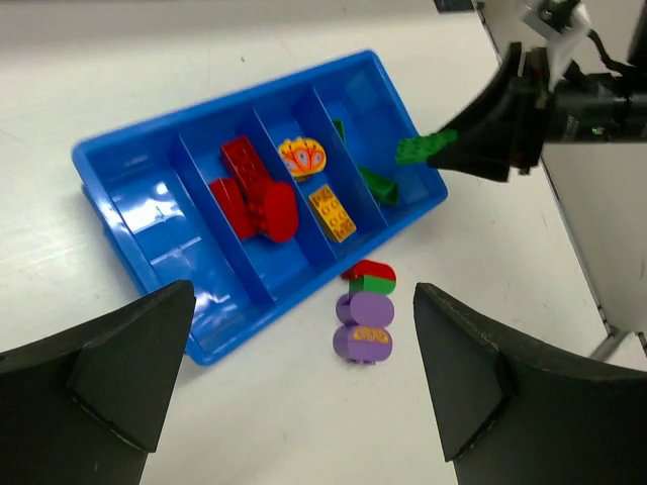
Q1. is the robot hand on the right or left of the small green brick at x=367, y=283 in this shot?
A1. left

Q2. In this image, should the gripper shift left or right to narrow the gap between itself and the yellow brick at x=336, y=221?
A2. right

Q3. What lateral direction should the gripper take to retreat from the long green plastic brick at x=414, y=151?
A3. left

